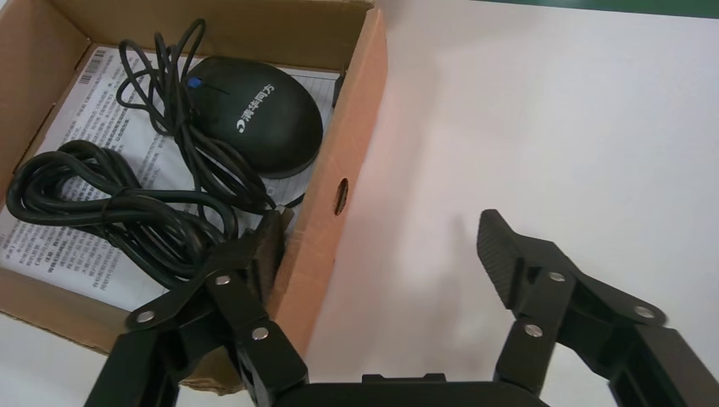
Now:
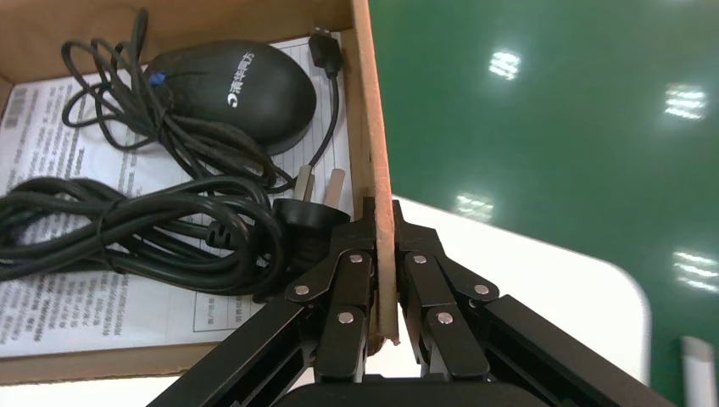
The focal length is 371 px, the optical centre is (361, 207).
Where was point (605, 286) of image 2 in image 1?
out of view
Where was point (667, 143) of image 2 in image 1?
out of view
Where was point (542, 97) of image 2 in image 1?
out of view
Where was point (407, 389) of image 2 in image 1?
on the gripper
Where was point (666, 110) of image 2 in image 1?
out of view
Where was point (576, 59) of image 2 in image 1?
out of view
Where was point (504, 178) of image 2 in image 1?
out of view
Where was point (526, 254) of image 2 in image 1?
out of view
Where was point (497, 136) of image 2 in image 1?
out of view
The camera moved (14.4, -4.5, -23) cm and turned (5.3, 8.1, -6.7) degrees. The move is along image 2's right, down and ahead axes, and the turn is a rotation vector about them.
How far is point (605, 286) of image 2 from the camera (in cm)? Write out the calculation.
Match in image 1: out of view, so can't triangulate
Depth ≈ 31.9 cm
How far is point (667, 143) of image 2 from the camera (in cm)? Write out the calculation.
Match in image 1: out of view, so can't triangulate
Depth ≈ 37.7 cm
